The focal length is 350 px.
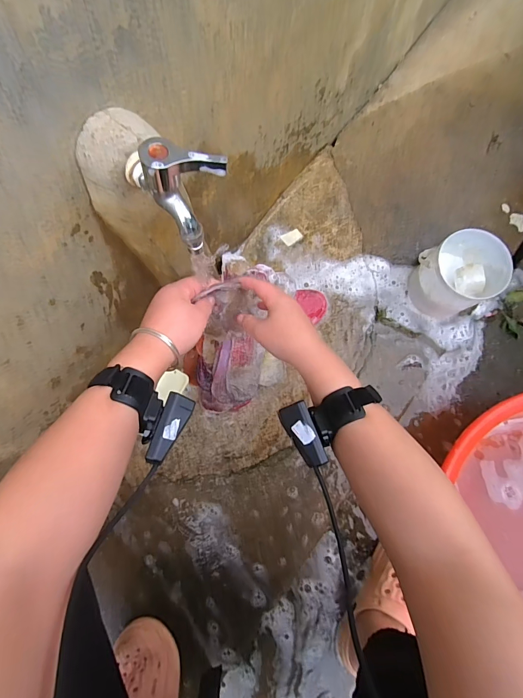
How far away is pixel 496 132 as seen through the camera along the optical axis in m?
0.805

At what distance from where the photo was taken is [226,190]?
55.2cm

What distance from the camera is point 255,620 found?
619 millimetres

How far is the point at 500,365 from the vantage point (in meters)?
0.693

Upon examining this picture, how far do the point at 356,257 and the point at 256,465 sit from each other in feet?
1.518

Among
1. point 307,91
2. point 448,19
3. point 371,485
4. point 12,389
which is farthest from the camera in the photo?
point 448,19

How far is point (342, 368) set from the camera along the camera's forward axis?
38.3 centimetres

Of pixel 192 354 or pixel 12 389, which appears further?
pixel 192 354

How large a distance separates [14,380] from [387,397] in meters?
0.598

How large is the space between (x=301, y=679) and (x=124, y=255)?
73.6 centimetres

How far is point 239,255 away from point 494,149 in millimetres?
626

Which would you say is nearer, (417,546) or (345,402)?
(417,546)

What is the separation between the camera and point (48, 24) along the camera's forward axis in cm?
22.6

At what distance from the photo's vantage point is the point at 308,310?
2.296ft

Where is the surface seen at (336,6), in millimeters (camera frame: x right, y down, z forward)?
(104, -477, 487)

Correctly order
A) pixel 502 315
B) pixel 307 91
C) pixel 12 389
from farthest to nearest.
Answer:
1. pixel 502 315
2. pixel 307 91
3. pixel 12 389

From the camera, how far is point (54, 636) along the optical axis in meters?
0.214

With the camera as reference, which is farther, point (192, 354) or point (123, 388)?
point (192, 354)

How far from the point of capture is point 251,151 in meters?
0.538

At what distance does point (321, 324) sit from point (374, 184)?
348 mm

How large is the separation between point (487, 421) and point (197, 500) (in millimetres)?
500

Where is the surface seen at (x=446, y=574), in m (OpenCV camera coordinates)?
(0.141, 0.171, 0.273)

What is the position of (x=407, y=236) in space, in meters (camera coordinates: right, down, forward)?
(0.316, -0.244, 0.762)
